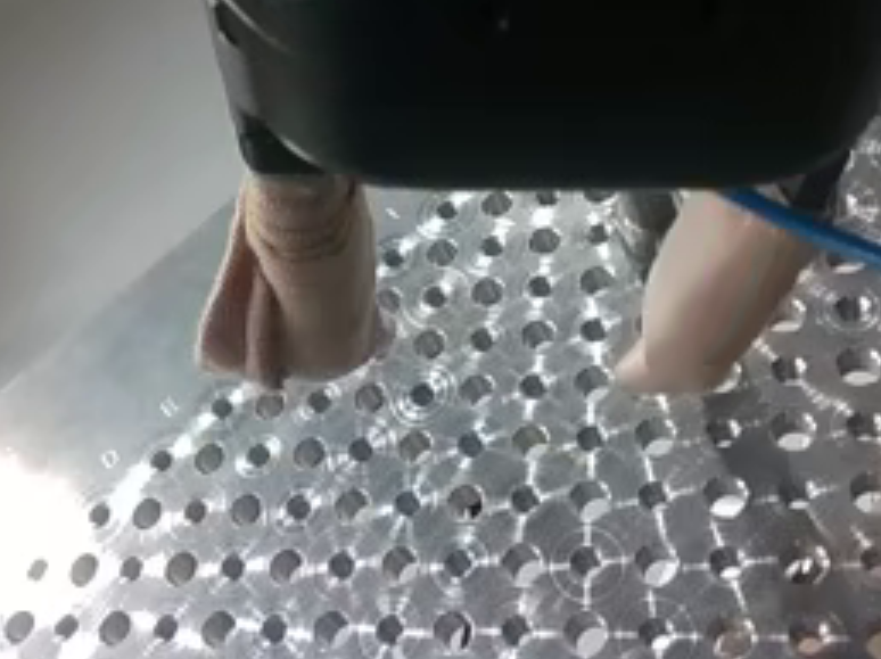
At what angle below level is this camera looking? Approximately 52 deg
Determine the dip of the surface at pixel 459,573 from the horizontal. Approximately 0 deg
